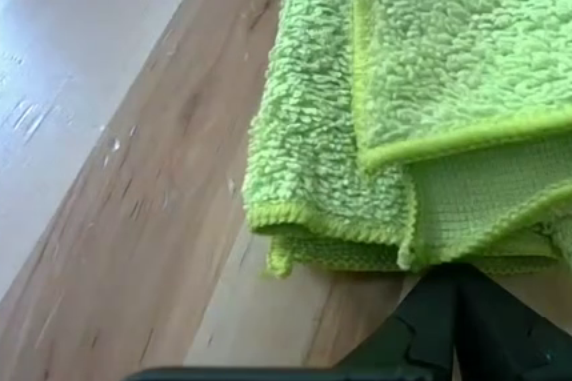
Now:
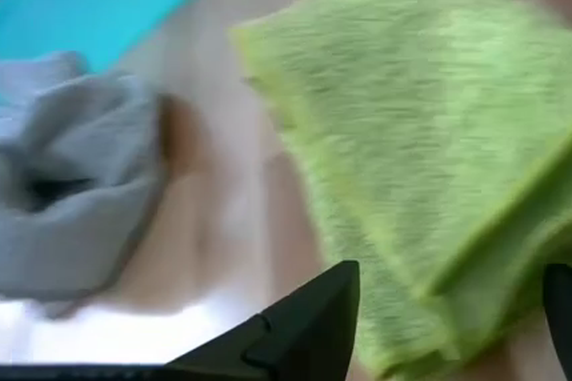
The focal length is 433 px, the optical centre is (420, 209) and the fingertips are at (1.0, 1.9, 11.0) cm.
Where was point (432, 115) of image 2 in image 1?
out of view
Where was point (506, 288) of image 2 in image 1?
[495, 226]
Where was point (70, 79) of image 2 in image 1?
out of view
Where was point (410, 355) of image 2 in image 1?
[322, 228]
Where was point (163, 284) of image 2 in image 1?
out of view
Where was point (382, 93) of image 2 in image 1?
out of view
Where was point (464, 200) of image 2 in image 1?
[493, 93]
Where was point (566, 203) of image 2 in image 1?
out of view
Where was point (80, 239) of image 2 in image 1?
out of view
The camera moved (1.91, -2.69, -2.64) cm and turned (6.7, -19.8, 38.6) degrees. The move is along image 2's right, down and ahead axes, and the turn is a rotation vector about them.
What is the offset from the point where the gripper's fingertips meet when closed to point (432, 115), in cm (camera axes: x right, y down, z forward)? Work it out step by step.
Same point in image 1: out of view, so can't triangulate
Depth by eye ~ 12.3 cm
Right of the camera = (x - centre x) * depth / focal length = (432 - 420) * 12.3 / 433 = 0.3 cm
Down from the camera = (y - centre y) * depth / focal length = (115 - 209) * 12.3 / 433 = -2.7 cm
Offset = (right, down, depth) - fingertips = (0.3, -2.7, 12.3) - (1.0, 1.9, 11.0) = (-0.7, -4.6, 1.3) cm
Is that point where the fingertips would close? no
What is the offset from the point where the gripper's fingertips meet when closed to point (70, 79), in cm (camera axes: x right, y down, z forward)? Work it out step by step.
Same point in image 1: out of view, so can't triangulate
Depth by eye ~ 24.2 cm
Right of the camera ~ -19.9 cm
Down from the camera ~ -7.4 cm
Offset = (right, down, depth) - fingertips = (-19.9, -7.4, 24.2) - (1.0, 1.9, 11.0) = (-20.9, -9.3, 13.2) cm
Is that point where the fingertips would close? no
